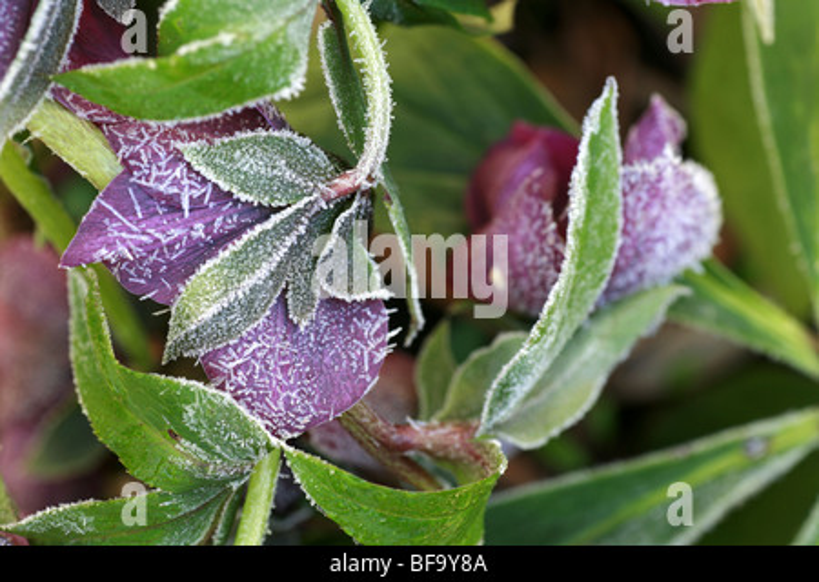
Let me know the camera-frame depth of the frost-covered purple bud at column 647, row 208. 27.5 cm.
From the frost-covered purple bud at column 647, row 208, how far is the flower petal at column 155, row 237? 9.1 cm.
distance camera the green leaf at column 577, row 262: 25.3 cm.
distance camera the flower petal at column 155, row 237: 22.9 cm.
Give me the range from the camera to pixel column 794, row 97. 35.4 cm.
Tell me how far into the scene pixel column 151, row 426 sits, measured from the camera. 24.1 cm.
